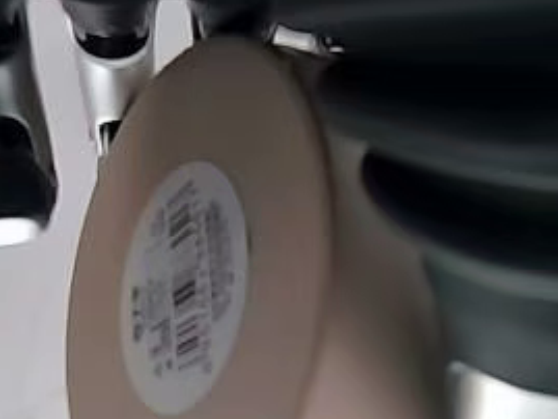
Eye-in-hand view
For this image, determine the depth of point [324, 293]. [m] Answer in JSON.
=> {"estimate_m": 0.081}
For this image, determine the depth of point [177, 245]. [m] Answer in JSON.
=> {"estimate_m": 0.106}
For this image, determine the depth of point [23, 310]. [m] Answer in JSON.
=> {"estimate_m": 0.715}
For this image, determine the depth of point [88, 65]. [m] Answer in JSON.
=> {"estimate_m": 0.139}
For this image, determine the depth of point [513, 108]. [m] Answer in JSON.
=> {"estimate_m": 0.059}
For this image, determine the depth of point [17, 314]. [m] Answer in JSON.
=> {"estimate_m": 0.709}
